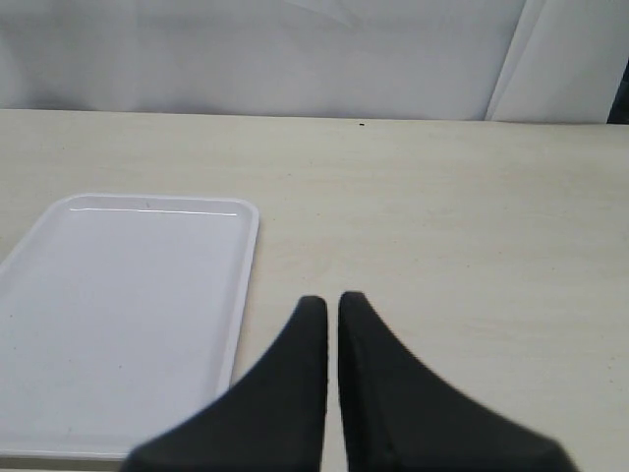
[request] The surface at (110,327) and the surface at (564,146): which of them is farther from the lens?
[reply] The surface at (564,146)
[request] What distance separates the surface at (491,191) from the camera, in metres?
[reply] 0.526 m
[request] Is the surface at (27,410) or is the surface at (315,105) the farther one from the camera?
[reply] The surface at (315,105)
[request] Tell me the distance from the camera to the surface at (85,291). Use metres.
[reply] 0.374 m
[request] Range to the surface at (195,288), in metres?
[reply] 0.381 m
[request] If I drew a straight line from the surface at (85,291) to the surface at (110,327), how long would it be, in metres?
[reply] 0.049 m
